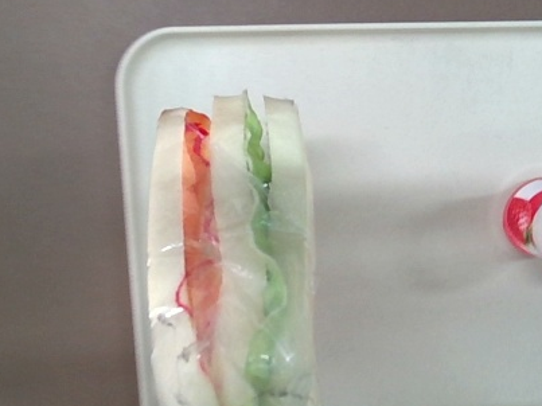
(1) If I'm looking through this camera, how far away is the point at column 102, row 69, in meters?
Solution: I'd say 0.30 meters.
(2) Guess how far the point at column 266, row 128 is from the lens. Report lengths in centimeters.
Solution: The camera is 16 centimeters from the point at column 266, row 128.
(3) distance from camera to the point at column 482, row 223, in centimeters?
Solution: Estimated at 32 centimeters.
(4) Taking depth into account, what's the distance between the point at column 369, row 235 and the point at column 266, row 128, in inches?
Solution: 7 inches
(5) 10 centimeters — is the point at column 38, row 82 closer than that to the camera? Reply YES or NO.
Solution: NO
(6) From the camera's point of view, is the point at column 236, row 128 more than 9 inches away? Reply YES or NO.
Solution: NO
